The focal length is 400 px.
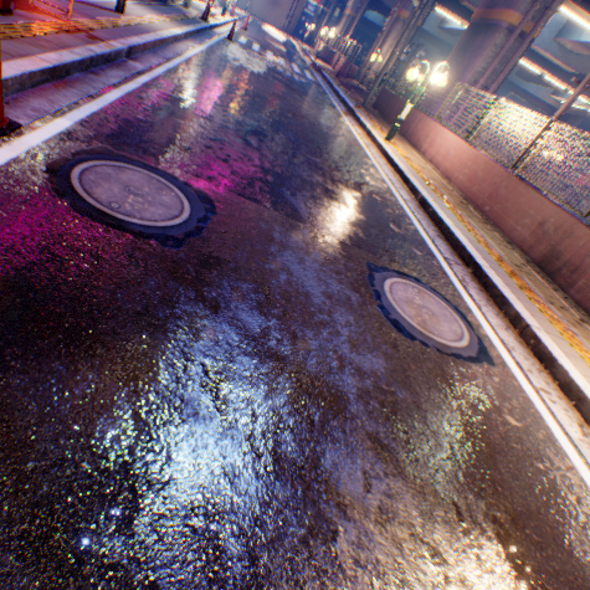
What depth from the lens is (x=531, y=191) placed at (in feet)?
27.9

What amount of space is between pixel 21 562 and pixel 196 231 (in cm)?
259

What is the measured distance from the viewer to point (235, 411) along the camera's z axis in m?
2.20

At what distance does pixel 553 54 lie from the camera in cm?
2750

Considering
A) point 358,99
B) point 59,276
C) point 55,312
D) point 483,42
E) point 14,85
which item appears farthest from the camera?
point 358,99

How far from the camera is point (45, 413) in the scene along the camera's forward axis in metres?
1.68

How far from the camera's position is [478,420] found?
132 inches

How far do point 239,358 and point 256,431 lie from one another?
0.51 m

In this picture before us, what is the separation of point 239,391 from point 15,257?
1.55 m

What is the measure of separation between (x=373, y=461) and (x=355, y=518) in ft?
1.35

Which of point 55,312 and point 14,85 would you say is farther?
point 14,85

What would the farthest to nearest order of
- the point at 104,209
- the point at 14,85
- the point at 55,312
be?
1. the point at 14,85
2. the point at 104,209
3. the point at 55,312

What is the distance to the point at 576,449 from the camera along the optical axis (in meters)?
3.76

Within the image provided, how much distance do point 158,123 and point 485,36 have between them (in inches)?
625

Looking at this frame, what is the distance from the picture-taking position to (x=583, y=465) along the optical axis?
360cm

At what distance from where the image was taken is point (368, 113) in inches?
655

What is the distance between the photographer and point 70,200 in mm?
2880

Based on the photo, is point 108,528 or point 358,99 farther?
point 358,99

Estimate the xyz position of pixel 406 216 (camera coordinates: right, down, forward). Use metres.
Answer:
(1.96, -1.41, 7.25)

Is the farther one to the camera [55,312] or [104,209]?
[104,209]

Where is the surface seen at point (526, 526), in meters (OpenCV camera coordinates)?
(1.42, 1.43, 2.69)

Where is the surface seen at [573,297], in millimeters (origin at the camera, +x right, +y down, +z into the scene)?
(4482, 19, 6916)

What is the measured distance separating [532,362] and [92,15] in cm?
933
